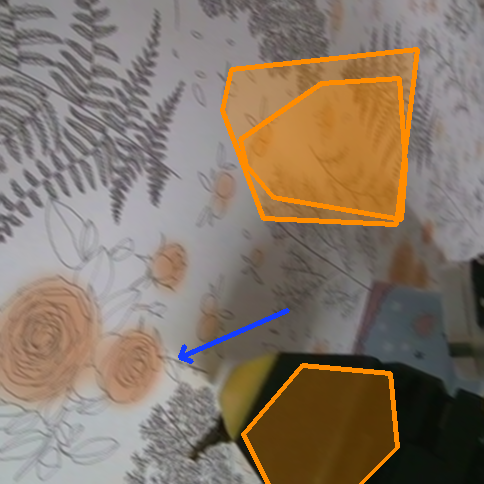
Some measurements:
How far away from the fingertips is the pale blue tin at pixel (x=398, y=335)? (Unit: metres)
0.272
